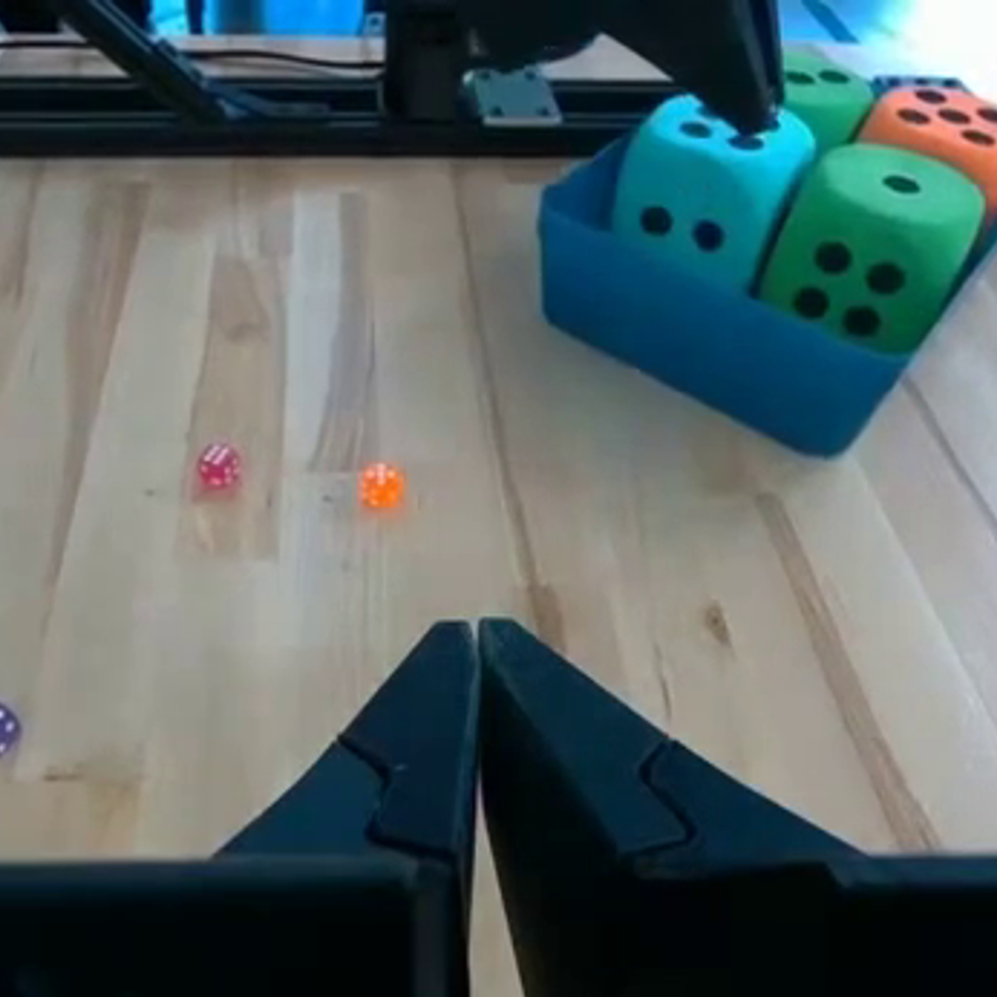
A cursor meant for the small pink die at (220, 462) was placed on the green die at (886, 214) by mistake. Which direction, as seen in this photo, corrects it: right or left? Left
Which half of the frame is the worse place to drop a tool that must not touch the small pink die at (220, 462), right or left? Left
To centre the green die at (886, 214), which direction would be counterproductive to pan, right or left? Left
